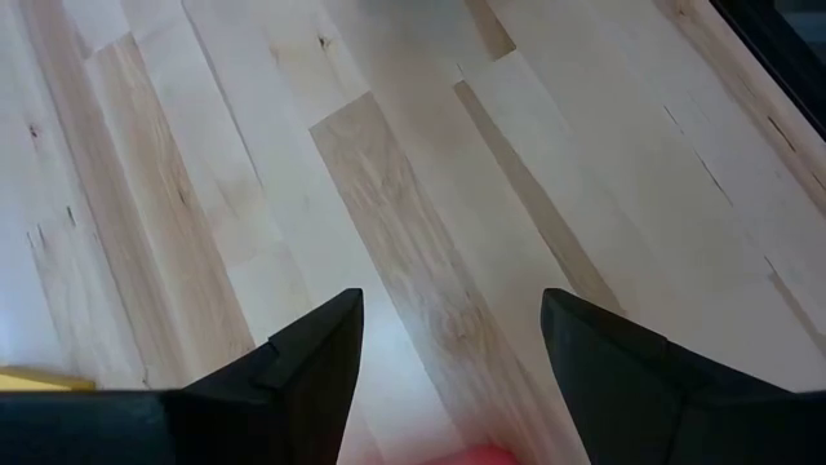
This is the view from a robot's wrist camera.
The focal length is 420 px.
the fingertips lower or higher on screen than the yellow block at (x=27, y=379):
higher
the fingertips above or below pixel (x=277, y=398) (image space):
above
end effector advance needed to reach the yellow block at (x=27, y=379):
4.7 inches
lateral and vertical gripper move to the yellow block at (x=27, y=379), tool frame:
left 10.2 inches; down 4.7 inches
